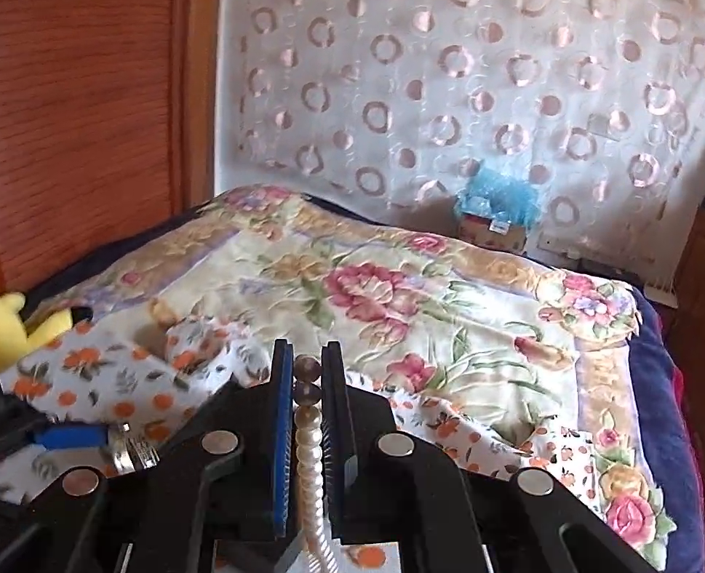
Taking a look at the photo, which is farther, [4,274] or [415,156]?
[415,156]

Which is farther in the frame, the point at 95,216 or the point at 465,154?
the point at 465,154

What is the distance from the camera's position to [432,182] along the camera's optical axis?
2045 millimetres

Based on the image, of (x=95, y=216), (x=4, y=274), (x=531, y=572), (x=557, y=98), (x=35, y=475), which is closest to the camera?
(x=531, y=572)

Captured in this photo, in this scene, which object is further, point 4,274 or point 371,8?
point 371,8

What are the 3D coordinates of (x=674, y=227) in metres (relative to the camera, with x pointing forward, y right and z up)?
(1.679, 1.512, 0.230)

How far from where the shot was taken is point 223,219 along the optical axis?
1.318 m

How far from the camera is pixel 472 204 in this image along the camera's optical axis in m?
1.925

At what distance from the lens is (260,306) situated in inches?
41.04

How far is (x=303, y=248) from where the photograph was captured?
1.328 metres

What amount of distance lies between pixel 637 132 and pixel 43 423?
210.0cm

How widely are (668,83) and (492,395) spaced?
1599mm

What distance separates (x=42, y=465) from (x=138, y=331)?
559 millimetres

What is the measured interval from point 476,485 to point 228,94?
2398 millimetres

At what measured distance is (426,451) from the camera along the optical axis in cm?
7.9

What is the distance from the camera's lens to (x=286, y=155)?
220.7cm

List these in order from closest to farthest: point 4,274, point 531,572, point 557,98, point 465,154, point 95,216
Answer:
point 531,572 < point 4,274 < point 95,216 < point 557,98 < point 465,154

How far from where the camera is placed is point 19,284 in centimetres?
84.6

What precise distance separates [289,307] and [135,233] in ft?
1.831

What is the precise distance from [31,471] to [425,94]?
1951 millimetres

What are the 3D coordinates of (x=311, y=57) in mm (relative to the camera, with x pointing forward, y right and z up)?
(1916, -180, 1076)

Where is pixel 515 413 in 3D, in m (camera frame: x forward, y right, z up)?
(0.837, 0.329, -0.258)

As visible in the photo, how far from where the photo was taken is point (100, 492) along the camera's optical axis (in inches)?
2.38
